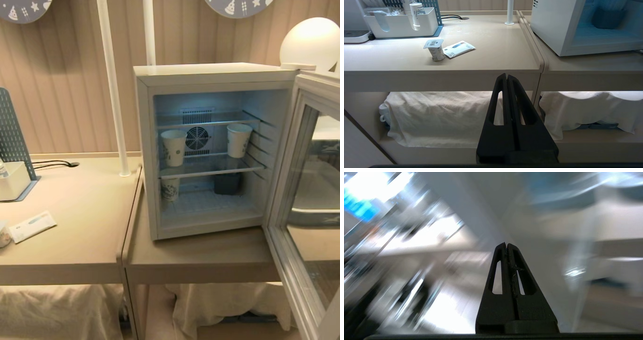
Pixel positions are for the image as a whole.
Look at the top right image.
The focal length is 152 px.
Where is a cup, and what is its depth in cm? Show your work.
Location: (434, 49)
Edge pixels: (432, 39), (434, 60)
Size in pixels = sqrt((434 - 432)^2 + (60 - 39)^2) = 21 px
True size: about 7.7 cm
Distance = focal length * true size / size in pixels = 152 * 7.7 / 21 = 55.7 cm
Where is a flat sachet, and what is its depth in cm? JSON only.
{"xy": [458, 48], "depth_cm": 62.2}
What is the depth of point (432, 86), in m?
0.560
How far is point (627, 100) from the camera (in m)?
0.747
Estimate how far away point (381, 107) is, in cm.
81.6
